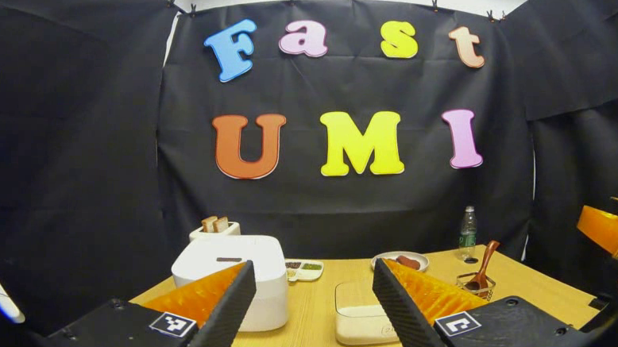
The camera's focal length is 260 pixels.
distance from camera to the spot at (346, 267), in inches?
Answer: Around 30.0 inches.
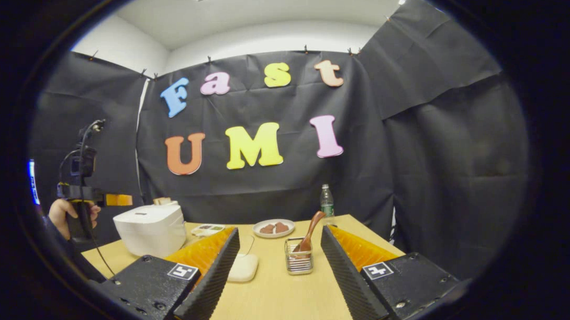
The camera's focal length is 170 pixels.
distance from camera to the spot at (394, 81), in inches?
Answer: Around 31.6 inches.
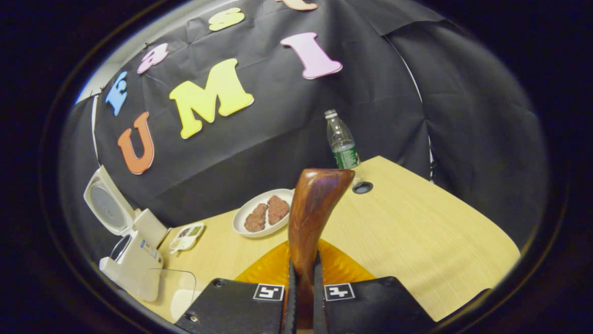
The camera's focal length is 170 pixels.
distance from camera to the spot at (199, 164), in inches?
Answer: Around 23.9 inches.
